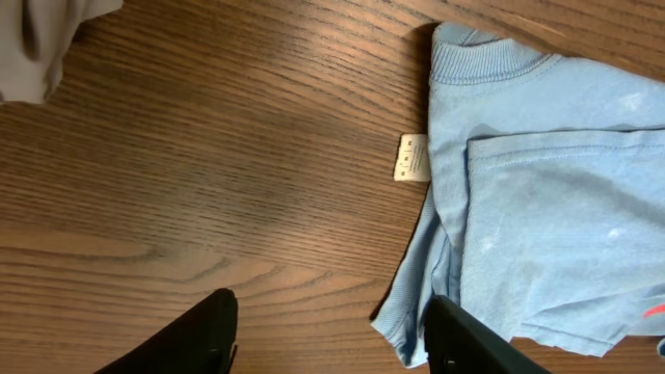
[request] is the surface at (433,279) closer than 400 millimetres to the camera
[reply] yep
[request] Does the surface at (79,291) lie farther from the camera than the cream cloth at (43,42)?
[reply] yep
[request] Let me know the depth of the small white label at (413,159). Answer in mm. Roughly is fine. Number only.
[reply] 184
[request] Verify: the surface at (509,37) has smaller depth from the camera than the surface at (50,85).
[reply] nope
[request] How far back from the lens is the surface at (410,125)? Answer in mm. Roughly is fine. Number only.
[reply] 176
